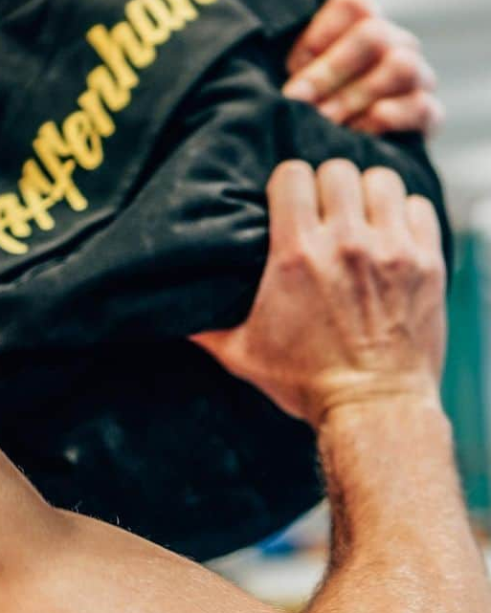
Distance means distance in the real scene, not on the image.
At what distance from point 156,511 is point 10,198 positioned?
275 millimetres

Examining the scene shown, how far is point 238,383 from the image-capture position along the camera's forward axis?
116 centimetres

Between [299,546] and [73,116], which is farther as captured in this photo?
[299,546]

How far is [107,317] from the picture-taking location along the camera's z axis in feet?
3.46

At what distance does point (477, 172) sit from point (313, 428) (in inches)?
452

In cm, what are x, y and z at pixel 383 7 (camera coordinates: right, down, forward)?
(72, -157, 759)

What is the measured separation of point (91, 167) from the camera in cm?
113

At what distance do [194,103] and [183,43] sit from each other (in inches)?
2.2

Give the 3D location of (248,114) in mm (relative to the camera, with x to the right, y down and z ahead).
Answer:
(2, -151, 1134)

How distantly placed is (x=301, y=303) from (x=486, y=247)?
13.2 meters

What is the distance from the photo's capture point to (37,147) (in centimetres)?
116

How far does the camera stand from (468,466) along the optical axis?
12779 mm

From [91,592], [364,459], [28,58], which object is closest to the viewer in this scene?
[91,592]

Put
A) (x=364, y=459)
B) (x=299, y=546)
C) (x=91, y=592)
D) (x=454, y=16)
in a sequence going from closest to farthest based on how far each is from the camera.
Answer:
1. (x=91, y=592)
2. (x=364, y=459)
3. (x=454, y=16)
4. (x=299, y=546)

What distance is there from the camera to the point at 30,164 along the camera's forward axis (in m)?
1.15

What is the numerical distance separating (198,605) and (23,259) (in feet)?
1.09

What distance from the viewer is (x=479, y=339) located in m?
12.9

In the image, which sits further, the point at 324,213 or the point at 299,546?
the point at 299,546

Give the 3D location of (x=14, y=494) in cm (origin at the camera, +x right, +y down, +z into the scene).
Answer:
(-14, 11, 85)

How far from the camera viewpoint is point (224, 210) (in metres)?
1.08

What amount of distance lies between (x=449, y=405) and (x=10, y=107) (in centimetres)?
1186

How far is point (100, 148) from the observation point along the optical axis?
113 cm

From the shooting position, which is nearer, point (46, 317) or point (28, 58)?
point (46, 317)
